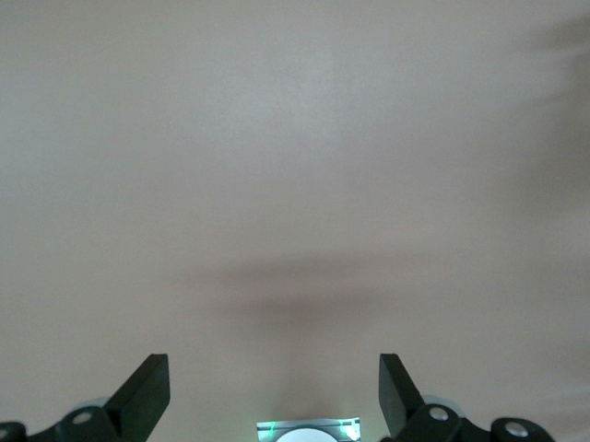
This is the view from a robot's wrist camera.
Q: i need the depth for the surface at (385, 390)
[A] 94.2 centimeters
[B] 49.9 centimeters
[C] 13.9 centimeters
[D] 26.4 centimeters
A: [C]
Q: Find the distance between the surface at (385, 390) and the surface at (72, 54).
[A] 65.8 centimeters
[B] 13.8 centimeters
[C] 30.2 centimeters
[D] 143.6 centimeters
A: [A]
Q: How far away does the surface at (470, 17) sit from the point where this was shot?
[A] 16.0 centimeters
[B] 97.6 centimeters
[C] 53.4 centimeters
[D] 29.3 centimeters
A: [C]
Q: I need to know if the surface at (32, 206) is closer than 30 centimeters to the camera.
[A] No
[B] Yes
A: [A]
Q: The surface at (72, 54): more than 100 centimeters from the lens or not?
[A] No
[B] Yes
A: [A]
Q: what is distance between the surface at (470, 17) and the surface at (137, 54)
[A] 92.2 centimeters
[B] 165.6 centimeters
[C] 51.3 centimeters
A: [C]
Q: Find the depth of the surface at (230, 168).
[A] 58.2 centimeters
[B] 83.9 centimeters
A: [A]
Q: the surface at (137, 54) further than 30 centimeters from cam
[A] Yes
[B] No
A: [A]
